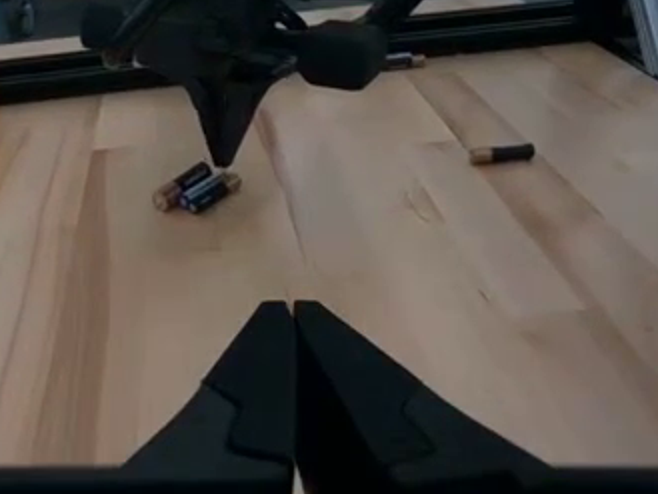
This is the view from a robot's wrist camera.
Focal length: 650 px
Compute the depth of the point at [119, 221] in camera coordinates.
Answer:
Roughly 41.0cm.
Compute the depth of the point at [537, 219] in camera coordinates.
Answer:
Roughly 41.5cm.
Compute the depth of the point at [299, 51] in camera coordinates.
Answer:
Roughly 35.9cm.
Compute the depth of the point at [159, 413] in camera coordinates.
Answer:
Roughly 28.8cm.
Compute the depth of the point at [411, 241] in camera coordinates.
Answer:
Roughly 39.6cm.
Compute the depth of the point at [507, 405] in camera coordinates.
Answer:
Roughly 29.9cm.
